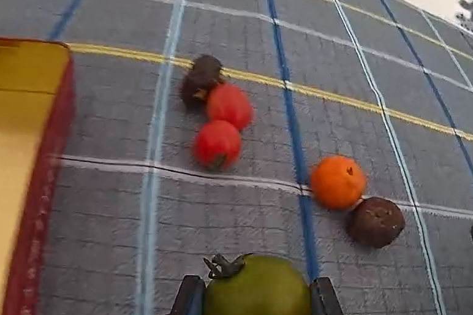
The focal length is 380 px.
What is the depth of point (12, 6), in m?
0.28
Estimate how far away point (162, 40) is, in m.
0.31
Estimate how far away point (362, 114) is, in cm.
33.4
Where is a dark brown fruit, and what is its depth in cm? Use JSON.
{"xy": [377, 220], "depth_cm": 23.7}
